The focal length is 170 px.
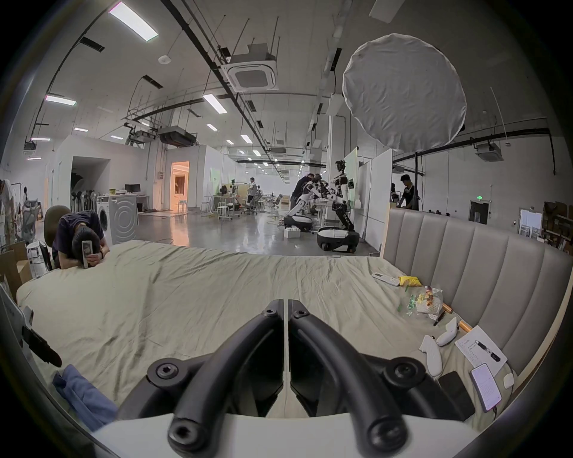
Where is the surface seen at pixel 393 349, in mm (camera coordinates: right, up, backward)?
(289, -324, -320)

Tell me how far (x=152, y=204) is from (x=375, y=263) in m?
7.924

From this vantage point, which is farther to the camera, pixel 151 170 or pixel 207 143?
pixel 207 143

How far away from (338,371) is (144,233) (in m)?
4.522

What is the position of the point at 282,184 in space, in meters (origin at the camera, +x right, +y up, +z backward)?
(-0.174, 1.891, -7.010)

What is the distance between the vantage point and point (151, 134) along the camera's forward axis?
4.884 metres

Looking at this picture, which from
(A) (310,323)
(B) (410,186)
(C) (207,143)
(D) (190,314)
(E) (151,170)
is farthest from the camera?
(C) (207,143)

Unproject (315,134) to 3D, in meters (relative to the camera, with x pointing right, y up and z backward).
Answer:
(1.248, 4.152, -6.648)

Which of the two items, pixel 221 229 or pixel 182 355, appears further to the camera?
pixel 221 229

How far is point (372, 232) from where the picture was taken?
3.021 metres

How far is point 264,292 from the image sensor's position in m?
0.618

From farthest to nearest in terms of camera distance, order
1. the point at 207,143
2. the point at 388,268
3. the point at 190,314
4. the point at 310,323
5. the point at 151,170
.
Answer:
the point at 207,143 → the point at 151,170 → the point at 388,268 → the point at 190,314 → the point at 310,323

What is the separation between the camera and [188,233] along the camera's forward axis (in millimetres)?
3447

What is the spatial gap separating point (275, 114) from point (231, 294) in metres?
7.620

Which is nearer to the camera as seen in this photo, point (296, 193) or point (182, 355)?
point (182, 355)

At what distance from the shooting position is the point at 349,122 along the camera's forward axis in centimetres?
528.3

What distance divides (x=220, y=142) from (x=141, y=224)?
5.204 meters

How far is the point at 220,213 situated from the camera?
17.814ft

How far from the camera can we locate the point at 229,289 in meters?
0.611

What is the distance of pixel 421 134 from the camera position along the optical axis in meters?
0.754

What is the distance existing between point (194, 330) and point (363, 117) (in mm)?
1449

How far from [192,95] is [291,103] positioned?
3777mm

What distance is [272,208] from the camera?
22.602 feet
